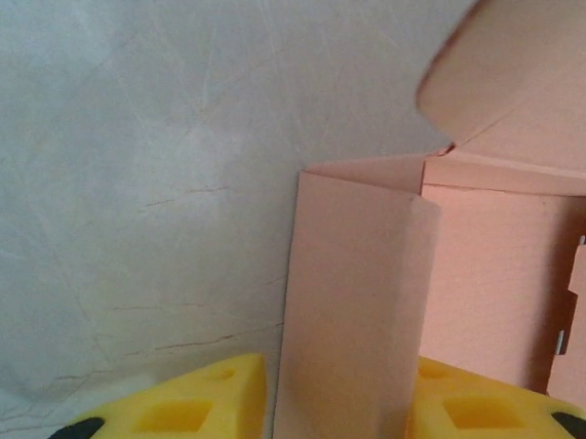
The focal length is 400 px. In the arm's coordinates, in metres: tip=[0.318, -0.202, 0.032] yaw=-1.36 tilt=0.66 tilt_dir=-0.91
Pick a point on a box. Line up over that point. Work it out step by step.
Box: pixel (494, 255)
Where the gripper would land: (323, 372)
Error right in the image ≈ 0.082 m
Error up in the image ≈ 0.012 m
Image right, in the arm's axes = (cos(yaw), sin(yaw)) = (cos(-1.36), sin(-1.36)) = (0.209, -0.978)
Image up, in the arm's axes = (-sin(yaw), cos(yaw)) = (0.978, 0.209)
Move = error right * image right + error up * image up = 0.082 * (0.209, -0.978) + 0.012 * (0.978, 0.209) = (0.029, -0.078) m
New position = tip + move = (0.318, -0.202) + (0.029, -0.078) = (0.347, -0.280) m
Length of the move = sqrt(0.029^2 + (-0.078)^2) = 0.083 m
Lined up to begin with (within 0.02 m)? 0.083 >= 0.02, so no
